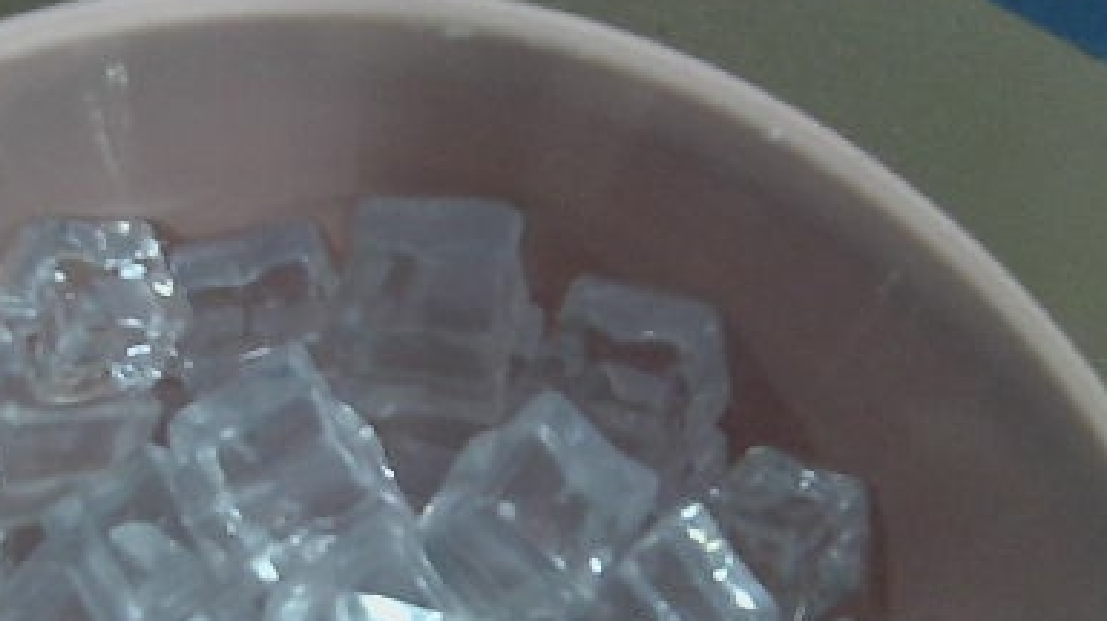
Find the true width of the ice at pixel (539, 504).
about 0.024 meters

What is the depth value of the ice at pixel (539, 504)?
about 0.170 meters

